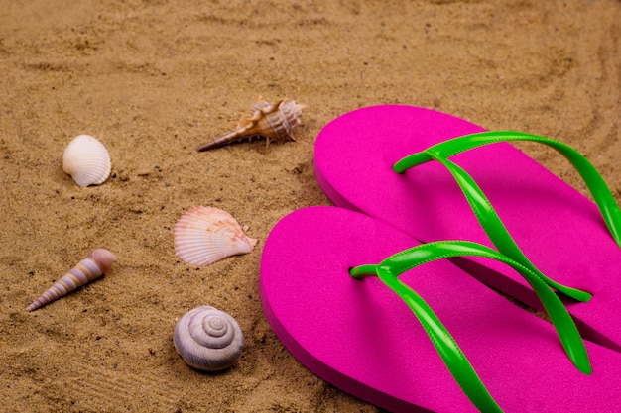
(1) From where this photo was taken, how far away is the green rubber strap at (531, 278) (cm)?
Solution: 45.2 centimeters
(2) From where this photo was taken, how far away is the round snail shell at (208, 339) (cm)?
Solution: 44.7 centimeters
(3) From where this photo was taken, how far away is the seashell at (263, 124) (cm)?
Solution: 55.0 centimeters
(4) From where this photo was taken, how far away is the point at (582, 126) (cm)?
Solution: 61.0 centimeters
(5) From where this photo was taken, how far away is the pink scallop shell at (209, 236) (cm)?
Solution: 49.9 centimeters
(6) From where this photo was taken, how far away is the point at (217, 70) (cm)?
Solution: 60.0 centimeters
